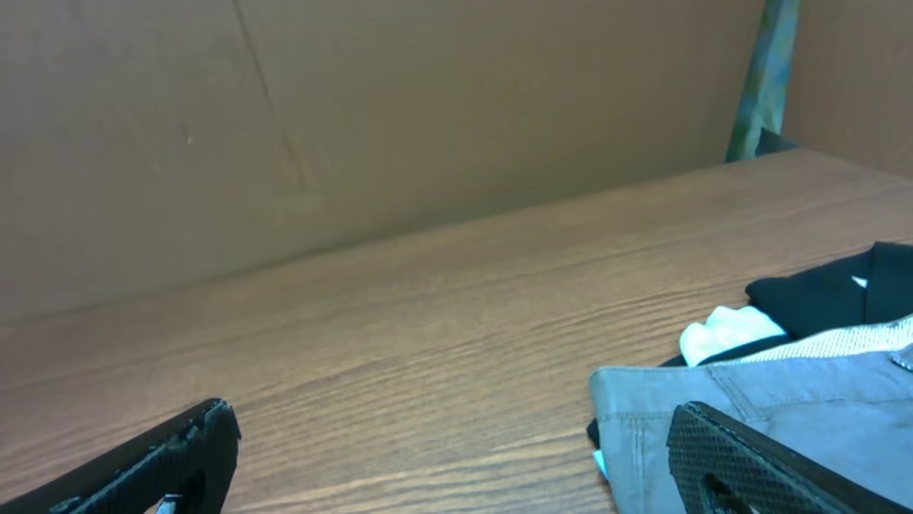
Operator: The grey trousers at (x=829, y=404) left of the gripper? (Y/N)
Robot: N
Operator: I need the approach-axis distance from the fingertips to the grey trousers.
Robot: 4.9 inches
